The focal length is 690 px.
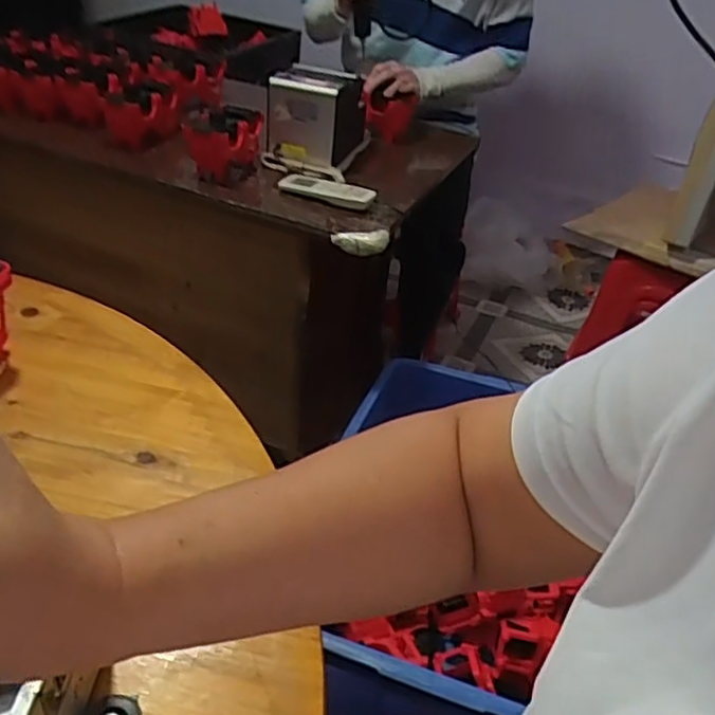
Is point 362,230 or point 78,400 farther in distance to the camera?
point 362,230

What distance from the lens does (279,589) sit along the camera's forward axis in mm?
253

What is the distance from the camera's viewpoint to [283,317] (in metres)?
1.333

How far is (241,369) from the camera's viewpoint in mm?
1460

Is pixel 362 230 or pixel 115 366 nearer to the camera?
pixel 115 366

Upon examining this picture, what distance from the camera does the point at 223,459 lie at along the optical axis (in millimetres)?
542

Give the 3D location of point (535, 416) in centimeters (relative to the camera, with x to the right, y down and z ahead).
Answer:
(7.2, 2.4, 27.9)

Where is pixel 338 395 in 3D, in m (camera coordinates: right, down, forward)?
(-0.042, 0.085, 1.561)

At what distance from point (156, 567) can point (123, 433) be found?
37.1 centimetres

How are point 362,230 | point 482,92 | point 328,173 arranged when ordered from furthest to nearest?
point 482,92 → point 328,173 → point 362,230

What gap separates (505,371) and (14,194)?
1.348 meters

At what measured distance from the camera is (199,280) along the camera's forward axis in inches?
53.00

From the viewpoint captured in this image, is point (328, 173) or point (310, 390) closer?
point (328, 173)

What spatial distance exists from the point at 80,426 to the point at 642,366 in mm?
454

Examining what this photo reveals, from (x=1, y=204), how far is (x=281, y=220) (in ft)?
2.329

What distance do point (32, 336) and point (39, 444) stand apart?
14.7 centimetres

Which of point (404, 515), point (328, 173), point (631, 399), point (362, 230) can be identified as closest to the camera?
point (631, 399)

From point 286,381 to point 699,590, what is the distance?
1290mm

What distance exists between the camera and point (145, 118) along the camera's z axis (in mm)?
1223

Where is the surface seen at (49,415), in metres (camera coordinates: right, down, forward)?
(-0.252, 0.047, 0.564)

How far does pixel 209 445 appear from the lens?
21.61 inches

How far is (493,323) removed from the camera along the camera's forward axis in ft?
7.065

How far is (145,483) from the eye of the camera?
20.25 inches
